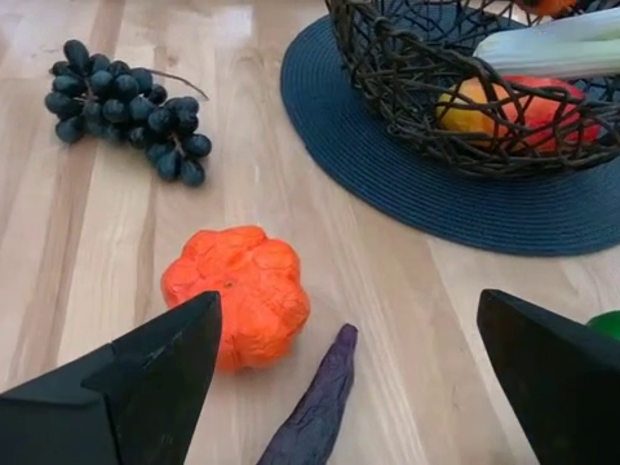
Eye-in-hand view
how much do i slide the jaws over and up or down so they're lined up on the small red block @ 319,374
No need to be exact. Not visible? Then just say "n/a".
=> n/a
